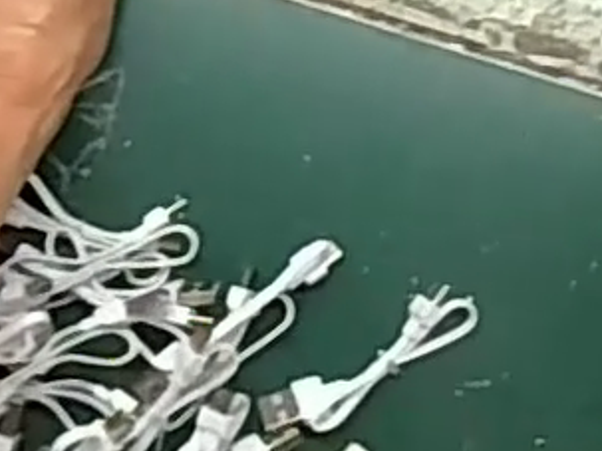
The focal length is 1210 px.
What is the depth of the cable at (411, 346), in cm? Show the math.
Endpoints: (267, 434), (472, 299)
Actual size ≈ 8.2 cm
Apparent size = √((472 − 267)² + (434 − 299)²) = 245 px
Depth = focal length × actual size ÷ apparent size = 1210 × 8.2 ÷ 245 = 40.5 cm
